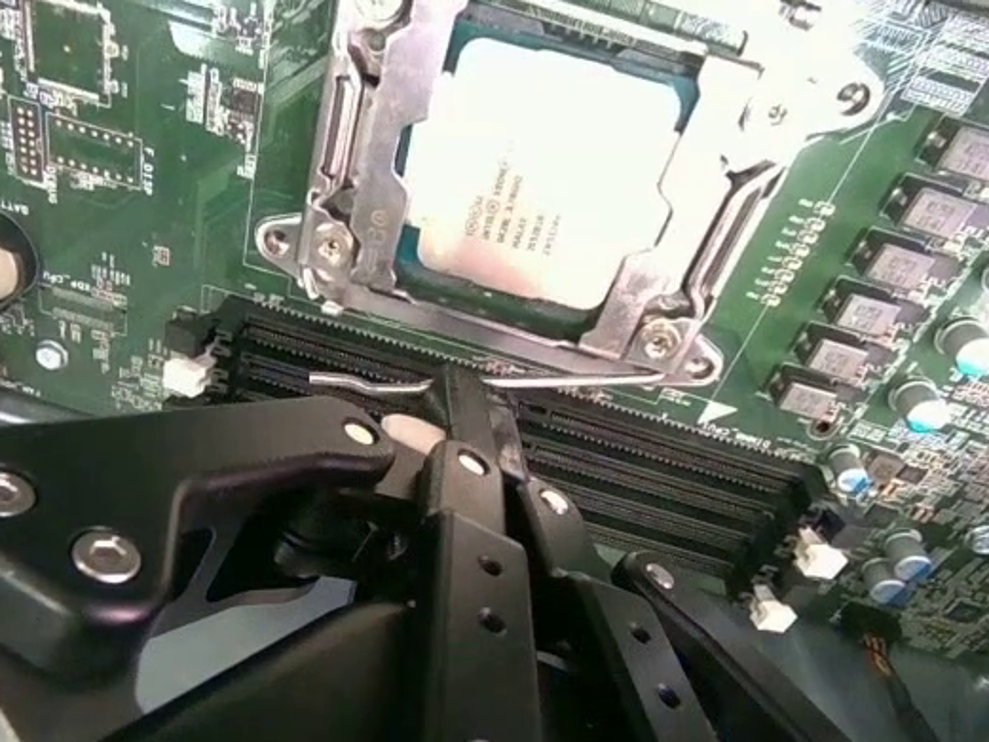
**is the cpu at <549, 171> less than 100 mm across**
yes

**relative to the cpu at <549, 171>, is the green motherboard at <92, 131> left or right in the picture?**
left

